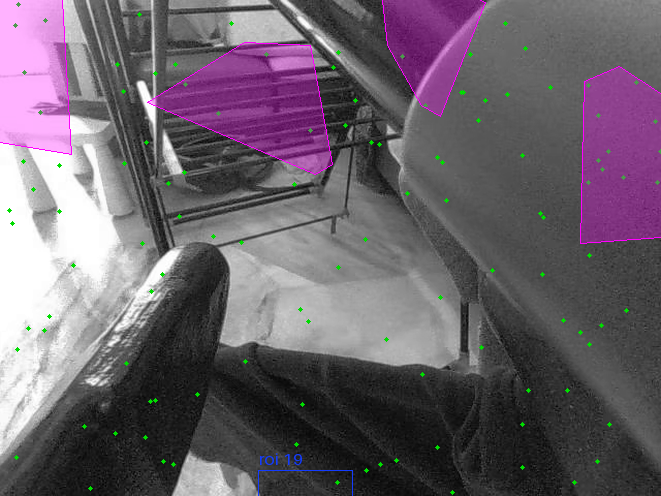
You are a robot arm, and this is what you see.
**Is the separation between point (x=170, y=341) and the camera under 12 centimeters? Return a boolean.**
true

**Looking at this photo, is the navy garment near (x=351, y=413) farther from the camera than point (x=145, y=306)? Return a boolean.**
true

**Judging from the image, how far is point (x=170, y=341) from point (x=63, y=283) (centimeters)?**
Straight line: 119.0 centimeters.

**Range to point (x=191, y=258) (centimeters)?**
I'd say 8.8 centimeters.

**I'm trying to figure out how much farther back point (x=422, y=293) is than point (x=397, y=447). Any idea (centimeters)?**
Depth difference is 96.2 centimeters.

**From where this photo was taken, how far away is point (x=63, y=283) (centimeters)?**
That's 105.4 centimeters.

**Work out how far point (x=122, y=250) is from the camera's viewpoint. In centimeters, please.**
Close to 115.7 centimeters.

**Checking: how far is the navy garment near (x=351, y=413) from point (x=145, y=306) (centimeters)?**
Somewhere around 9.8 centimeters.

